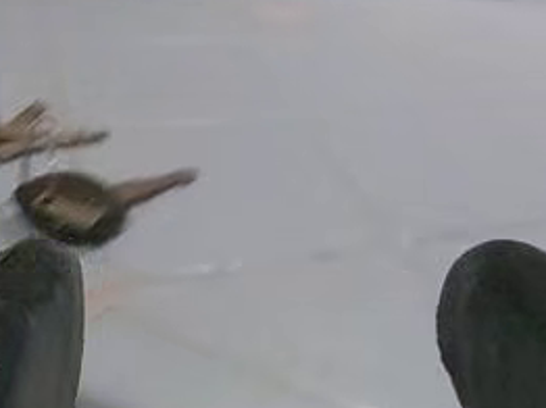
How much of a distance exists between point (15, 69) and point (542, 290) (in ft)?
1.121

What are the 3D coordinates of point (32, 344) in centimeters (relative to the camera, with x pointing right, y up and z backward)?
(-2.2, -1.3, -7.3)

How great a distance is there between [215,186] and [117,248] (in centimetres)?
6.2

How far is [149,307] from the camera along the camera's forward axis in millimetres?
239

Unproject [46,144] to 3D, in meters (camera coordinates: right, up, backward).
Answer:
(-0.088, 0.023, -0.322)

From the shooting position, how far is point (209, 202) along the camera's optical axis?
0.303 metres

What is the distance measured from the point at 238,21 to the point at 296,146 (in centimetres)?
19.3

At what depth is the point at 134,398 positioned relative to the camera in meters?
0.204

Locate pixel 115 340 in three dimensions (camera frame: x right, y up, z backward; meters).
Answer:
(-0.043, -0.037, -0.224)

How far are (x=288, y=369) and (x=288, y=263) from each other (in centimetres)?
5.6

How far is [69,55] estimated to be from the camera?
0.420 metres

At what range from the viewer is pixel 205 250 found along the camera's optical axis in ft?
0.894

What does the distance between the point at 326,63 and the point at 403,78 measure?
0.143ft

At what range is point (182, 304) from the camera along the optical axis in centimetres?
24.3

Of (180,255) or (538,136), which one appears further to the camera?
(538,136)

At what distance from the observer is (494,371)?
3.64 inches

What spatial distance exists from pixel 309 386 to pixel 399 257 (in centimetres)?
8.3

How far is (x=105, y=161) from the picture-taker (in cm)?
31.8

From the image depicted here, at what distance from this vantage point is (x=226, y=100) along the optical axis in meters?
0.399
